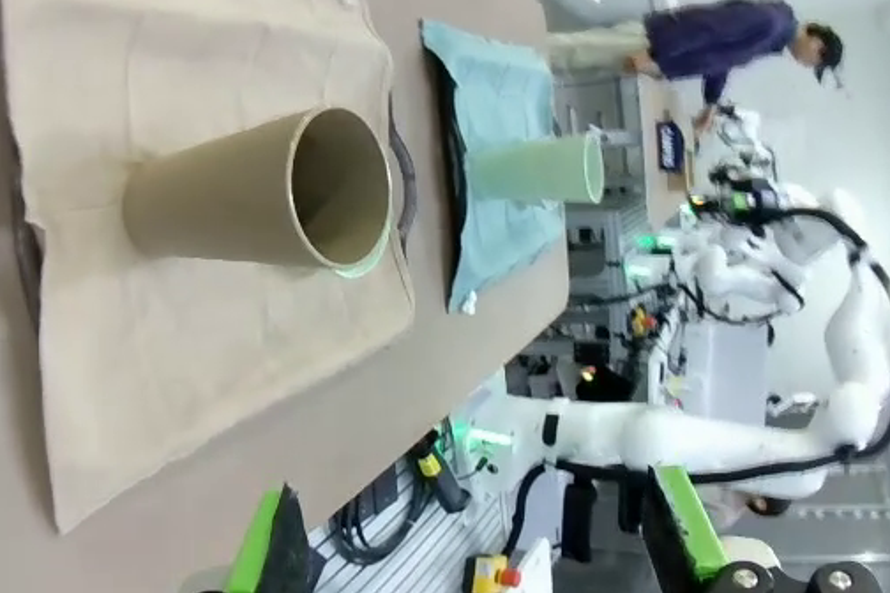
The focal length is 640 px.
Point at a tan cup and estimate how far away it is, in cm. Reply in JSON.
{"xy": [263, 193], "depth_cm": 29.6}
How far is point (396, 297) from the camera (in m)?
0.639
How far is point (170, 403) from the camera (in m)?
0.399
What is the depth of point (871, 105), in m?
4.219
